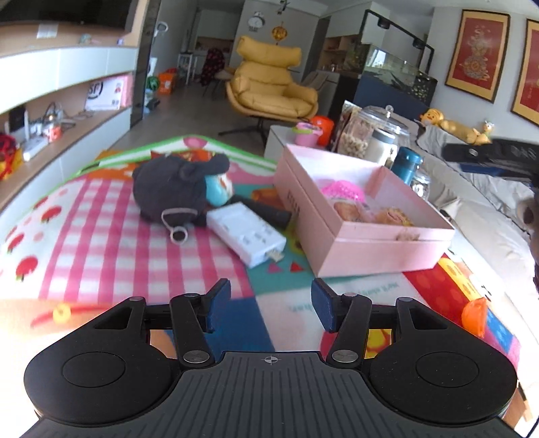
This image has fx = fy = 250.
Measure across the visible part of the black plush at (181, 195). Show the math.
Actual size ≈ 6.4 cm
Edge pixels: (180, 157), (182, 225)
Size in the image = sqrt((182 - 180)^2 + (225 - 157)^2) = 68 px
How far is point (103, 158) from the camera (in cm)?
33.9
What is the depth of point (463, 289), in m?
0.274
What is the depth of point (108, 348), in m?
0.055
